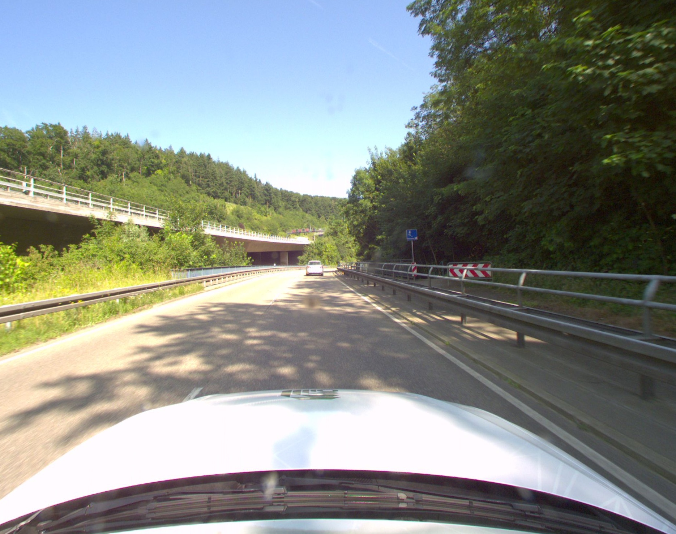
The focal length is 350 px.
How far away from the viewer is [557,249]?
37.7 feet

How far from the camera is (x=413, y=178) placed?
88.9 ft

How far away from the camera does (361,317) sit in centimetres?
923

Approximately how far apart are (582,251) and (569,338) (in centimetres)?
772

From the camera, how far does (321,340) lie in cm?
661

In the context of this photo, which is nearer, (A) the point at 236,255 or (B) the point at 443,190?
(B) the point at 443,190

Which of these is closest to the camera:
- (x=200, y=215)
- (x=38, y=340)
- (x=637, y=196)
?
(x=38, y=340)

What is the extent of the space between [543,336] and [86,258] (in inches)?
765

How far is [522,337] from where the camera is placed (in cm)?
580

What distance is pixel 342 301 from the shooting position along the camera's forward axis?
12.8m

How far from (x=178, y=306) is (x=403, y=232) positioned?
1651 cm

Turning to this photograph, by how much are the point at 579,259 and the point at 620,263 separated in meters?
1.40

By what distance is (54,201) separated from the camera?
20.4 meters

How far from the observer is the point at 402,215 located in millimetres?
24655

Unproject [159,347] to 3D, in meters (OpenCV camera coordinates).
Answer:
(-3.16, 1.40, 5.95)

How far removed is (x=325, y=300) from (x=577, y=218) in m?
7.81

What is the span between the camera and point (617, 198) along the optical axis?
28.8ft

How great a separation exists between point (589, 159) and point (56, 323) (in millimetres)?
11547

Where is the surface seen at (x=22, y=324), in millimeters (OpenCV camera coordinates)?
(-6394, 1156, 6540)

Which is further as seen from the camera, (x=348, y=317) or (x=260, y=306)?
(x=260, y=306)

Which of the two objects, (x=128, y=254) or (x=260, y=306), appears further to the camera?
(x=128, y=254)

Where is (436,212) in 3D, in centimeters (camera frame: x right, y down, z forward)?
(575, -325, 2152)

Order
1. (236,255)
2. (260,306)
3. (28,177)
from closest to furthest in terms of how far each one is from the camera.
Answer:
(260,306) → (28,177) → (236,255)
